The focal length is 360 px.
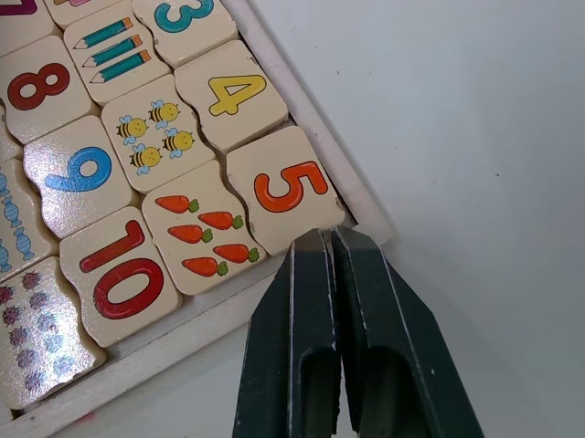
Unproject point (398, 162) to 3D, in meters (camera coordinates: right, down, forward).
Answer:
(0.034, -0.017, 0.113)

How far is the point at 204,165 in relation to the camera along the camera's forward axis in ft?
0.368

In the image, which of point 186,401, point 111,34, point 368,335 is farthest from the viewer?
point 111,34

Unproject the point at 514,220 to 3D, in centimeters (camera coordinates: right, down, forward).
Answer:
(6.9, 0.2, 10.8)

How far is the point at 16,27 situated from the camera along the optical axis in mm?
125

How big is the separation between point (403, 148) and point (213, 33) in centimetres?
7.6

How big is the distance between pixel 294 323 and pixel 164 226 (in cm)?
6.1

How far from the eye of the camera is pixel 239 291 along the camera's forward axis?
0.105 m

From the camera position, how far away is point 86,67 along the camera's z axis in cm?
12.1

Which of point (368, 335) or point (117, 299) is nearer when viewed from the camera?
point (368, 335)

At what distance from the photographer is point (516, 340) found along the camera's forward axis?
0.099 m

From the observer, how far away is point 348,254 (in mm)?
83

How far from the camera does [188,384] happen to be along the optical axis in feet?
0.326

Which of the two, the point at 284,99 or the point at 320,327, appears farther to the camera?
the point at 284,99

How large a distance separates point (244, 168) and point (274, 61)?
0.134 feet

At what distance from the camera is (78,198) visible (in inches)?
4.34

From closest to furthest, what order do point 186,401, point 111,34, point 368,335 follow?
point 368,335
point 186,401
point 111,34

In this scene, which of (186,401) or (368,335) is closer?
(368,335)

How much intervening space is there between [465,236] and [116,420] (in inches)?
4.52

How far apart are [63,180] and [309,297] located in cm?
9.1

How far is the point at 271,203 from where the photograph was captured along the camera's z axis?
108 mm

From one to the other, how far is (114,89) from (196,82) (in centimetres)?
2.8

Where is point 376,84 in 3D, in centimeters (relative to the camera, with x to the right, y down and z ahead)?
(2.9, -4.5, 11.9)
